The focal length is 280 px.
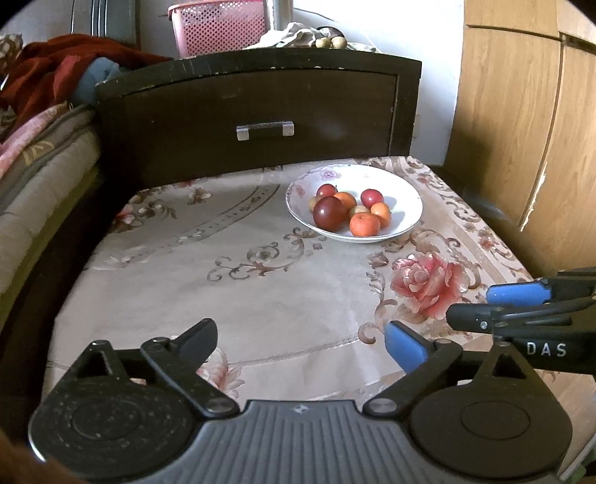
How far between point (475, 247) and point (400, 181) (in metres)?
0.136

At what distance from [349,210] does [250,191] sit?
0.156m

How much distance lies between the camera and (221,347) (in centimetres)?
22.1

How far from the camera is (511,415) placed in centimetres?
4.2

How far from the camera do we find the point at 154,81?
29.4 centimetres

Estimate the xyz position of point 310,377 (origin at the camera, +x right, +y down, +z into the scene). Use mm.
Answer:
(8, 94, 203)

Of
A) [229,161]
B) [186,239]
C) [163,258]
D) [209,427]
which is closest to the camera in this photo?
[209,427]

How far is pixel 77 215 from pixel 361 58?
0.468 meters

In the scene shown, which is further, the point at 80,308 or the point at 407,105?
the point at 407,105

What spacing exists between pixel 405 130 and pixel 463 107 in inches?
21.37

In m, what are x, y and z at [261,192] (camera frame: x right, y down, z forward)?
(-0.056, -0.096, 0.396)

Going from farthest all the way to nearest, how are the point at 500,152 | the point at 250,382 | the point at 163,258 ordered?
the point at 500,152 → the point at 163,258 → the point at 250,382

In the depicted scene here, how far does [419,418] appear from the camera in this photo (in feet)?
0.164

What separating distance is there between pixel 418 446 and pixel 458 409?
1.5 cm

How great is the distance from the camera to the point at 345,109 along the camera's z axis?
15.16 inches

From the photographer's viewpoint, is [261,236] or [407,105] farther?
[407,105]

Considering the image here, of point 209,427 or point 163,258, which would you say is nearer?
point 209,427

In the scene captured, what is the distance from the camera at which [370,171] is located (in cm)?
38.3

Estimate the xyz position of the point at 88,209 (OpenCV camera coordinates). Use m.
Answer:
(-0.306, -0.071, 0.310)

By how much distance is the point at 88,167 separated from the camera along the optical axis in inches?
12.55

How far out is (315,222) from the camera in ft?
1.021

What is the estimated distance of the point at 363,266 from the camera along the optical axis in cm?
28.9

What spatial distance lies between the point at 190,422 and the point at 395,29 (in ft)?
3.089
